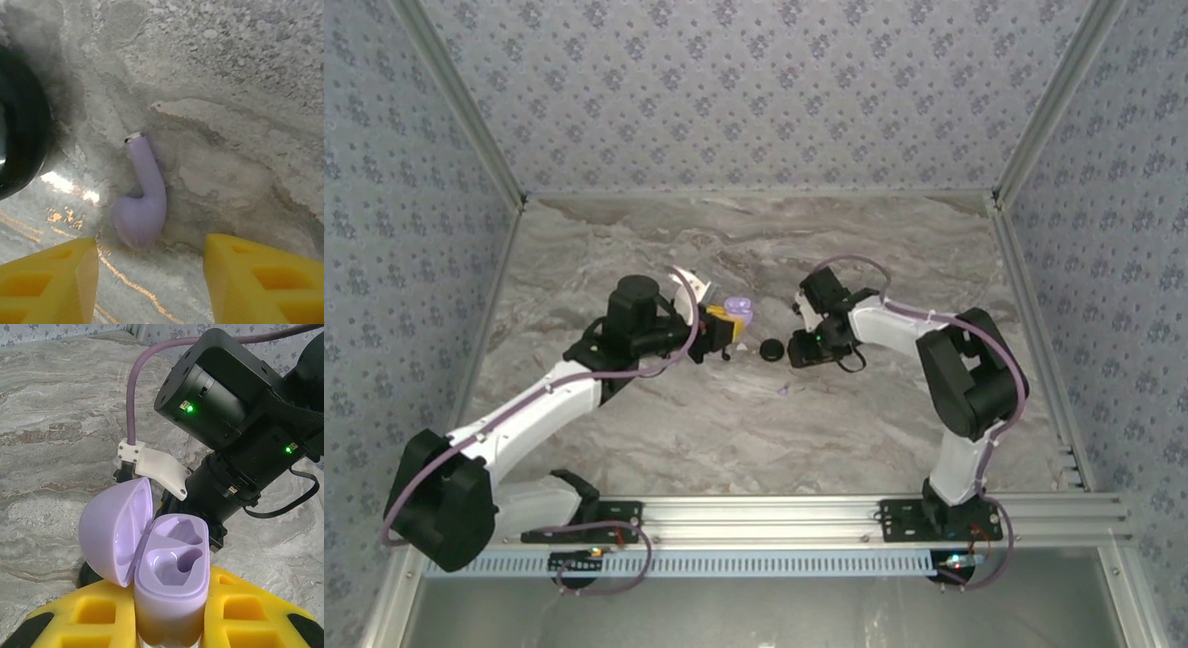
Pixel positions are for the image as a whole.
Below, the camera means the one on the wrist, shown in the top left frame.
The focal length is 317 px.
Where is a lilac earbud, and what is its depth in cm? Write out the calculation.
Pixel: (146, 199)
Opposite edges: (132, 247), (151, 149)
Apparent size = sqrt((151 - 132)**2 + (247 - 149)**2) = 100 px
Real size ~ 3.1 cm
Distance from the camera = focal length * real size / apparent size = 317 * 3.1 / 100 = 9.8 cm
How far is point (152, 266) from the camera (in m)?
0.100
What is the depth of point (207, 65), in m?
0.083
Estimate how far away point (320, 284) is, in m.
0.062
